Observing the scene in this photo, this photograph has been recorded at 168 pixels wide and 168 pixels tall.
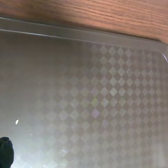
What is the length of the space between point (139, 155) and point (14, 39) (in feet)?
0.935

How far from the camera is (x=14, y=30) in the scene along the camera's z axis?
0.790ft

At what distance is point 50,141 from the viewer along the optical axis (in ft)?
0.813

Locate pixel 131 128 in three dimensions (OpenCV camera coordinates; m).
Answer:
(0.086, 0.080, 0.305)

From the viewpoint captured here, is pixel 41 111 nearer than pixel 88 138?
Yes

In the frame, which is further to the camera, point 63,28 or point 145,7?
point 145,7

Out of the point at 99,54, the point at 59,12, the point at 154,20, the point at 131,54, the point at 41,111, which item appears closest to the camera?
the point at 41,111

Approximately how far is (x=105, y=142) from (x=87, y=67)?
0.420 ft

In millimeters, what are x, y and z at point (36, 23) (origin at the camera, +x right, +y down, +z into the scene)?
(-69, -87, 248)

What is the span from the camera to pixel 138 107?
315mm

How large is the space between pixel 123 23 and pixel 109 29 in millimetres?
34

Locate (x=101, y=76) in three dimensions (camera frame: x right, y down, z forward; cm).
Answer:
(3.0, -1.2, 28.9)

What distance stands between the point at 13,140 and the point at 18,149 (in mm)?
13

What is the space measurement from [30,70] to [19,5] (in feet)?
0.311

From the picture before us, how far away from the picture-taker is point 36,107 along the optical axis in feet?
0.801

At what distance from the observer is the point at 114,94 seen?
0.970ft

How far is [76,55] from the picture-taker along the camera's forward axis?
27.4cm

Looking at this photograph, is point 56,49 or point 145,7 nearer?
point 56,49

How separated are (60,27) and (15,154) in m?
0.192

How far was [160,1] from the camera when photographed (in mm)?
358

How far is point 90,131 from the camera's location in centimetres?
27.3

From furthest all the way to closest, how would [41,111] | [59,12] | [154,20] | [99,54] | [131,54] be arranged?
[154,20], [131,54], [99,54], [59,12], [41,111]

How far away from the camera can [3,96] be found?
22.9 cm
